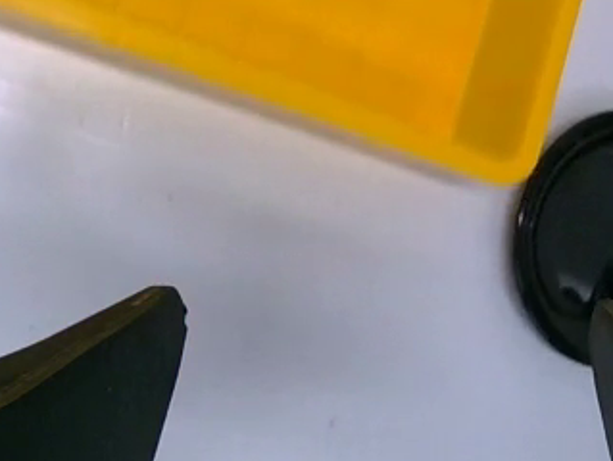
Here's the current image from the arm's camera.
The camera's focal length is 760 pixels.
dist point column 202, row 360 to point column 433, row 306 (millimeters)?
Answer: 122
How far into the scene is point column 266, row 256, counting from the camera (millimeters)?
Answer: 362
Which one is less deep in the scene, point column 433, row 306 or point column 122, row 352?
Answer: point column 122, row 352
